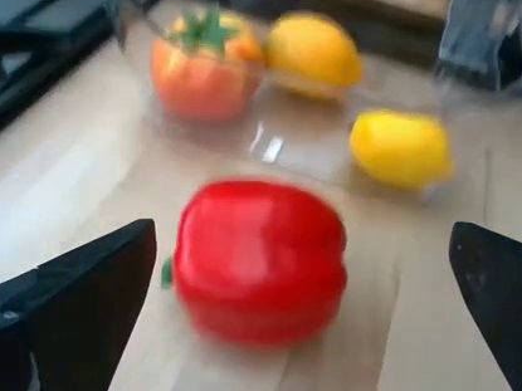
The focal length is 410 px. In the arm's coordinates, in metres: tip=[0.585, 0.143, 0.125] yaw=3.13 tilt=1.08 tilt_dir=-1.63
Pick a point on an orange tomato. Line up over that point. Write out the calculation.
Orange tomato: at (203, 66)
Going straight down, the gripper lands at: (263, 374)
Gap right in the image ≈ -0.045 m
Gap up in the image ≈ 0.164 m
Image right, in the arm's axes = (cos(yaw), sin(yaw)) = (cos(3.13), sin(3.13)) = (-1.000, 0.012)
Image up, in the arm's axes = (-sin(yaw), cos(yaw)) = (-0.012, -1.000)
Move = gap right × image right + gap up × image up = -0.045 × (-1.000, 0.012) + 0.164 × (-0.012, -1.000) = (0.043, -0.165) m
Goal = tip + move = (0.585, 0.143) + (0.043, -0.165) = (0.628, -0.022) m
Length of the move = √(0.043² + (-0.165)²) = 0.171 m
Lined up already (within 0.02 m)? 0.171 ≥ 0.02, so no
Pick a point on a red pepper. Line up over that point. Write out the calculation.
Red pepper: at (259, 259)
Going straight down, the gripper lands at: (263, 374)
Gap right in the image ≈ -0.007 m
Gap up in the image ≈ 0.026 m
Image right, in the arm's axes = (cos(yaw), sin(yaw)) = (cos(3.13), sin(3.13)) = (-1.000, 0.012)
Image up, in the arm's axes = (-sin(yaw), cos(yaw)) = (-0.012, -1.000)
Move = gap right × image right + gap up × image up = -0.007 × (-1.000, 0.012) + 0.026 × (-0.012, -1.000) = (0.007, -0.026) m
Goal = tip + move = (0.585, 0.143) + (0.007, -0.026) = (0.592, 0.117) m
Length of the move = √(0.007² + (-0.026)²) = 0.027 m
Lined up already (within 0.02 m)? 0.027 ≥ 0.02, so no
